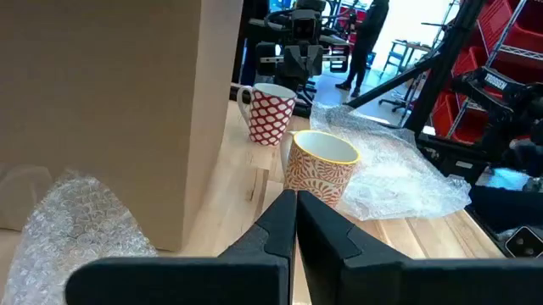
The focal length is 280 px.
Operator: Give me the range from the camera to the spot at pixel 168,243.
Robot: Roughly 25.9 cm from the viewpoint.
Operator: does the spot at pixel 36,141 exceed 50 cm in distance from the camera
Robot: no
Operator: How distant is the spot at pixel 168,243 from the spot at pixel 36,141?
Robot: About 13.6 cm.
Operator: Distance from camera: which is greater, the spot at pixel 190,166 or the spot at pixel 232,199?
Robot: That's the spot at pixel 232,199.
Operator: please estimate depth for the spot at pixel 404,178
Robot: Looks like 51.3 cm.
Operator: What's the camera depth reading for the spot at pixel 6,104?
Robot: 19.7 cm, roughly.
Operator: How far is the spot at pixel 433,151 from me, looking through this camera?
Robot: Somewhere near 79.8 cm.
